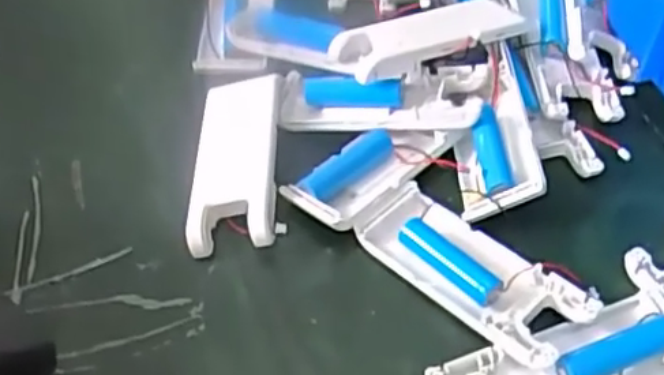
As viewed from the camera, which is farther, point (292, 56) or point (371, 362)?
point (292, 56)

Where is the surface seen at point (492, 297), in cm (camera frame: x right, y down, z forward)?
(6.7, 4.6, 33.2)

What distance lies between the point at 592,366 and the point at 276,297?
5.27 inches

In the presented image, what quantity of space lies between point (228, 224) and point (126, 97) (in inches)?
4.34

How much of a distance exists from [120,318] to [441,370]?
0.456 ft

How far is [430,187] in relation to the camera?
1.252 feet

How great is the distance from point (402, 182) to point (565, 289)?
0.090 meters

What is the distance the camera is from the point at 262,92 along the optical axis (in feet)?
1.319

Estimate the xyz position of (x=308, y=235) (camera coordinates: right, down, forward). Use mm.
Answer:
(-11, 22, 371)

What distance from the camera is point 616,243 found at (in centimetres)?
35.5

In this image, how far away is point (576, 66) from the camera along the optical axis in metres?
0.409

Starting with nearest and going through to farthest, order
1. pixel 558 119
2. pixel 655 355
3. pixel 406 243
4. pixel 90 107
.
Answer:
pixel 655 355
pixel 406 243
pixel 558 119
pixel 90 107

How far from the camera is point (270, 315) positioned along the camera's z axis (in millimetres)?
346

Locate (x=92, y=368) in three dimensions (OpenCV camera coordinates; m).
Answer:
(-0.098, 0.074, 0.333)

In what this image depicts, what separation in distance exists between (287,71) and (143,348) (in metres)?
0.162

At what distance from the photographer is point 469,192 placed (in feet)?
1.185

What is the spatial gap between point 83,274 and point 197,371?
0.235ft

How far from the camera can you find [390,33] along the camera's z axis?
0.409 meters

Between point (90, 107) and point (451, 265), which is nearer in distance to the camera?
point (451, 265)

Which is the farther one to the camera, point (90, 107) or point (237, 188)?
point (90, 107)

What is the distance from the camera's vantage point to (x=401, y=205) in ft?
1.209

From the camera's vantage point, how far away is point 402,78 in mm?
394

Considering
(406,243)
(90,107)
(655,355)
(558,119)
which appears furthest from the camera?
(90,107)
